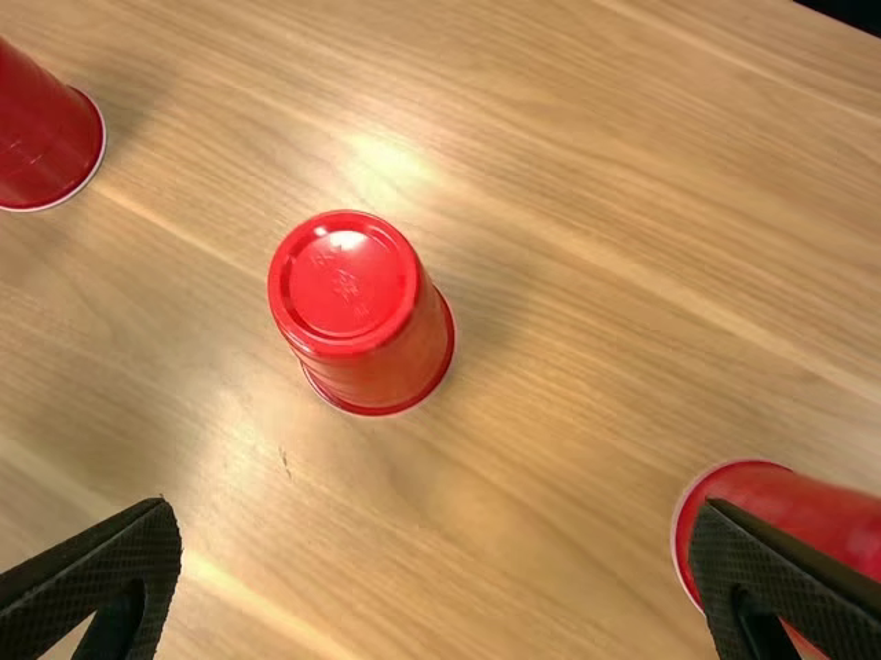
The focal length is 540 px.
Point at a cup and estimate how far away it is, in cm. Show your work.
Pixel: (362, 315)
Edges: (294, 352), (425, 274)
Size in the image = √((425 - 294)² + (352 - 274)²) = 152 px
Physical size ≈ 6.3 cm
Distance from the camera = focal length × physical size / size in the image = 540 × 6.3 / 152 = 22.4 cm
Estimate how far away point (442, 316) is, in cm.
30.1
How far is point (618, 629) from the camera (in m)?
0.290
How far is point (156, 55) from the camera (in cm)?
37.0
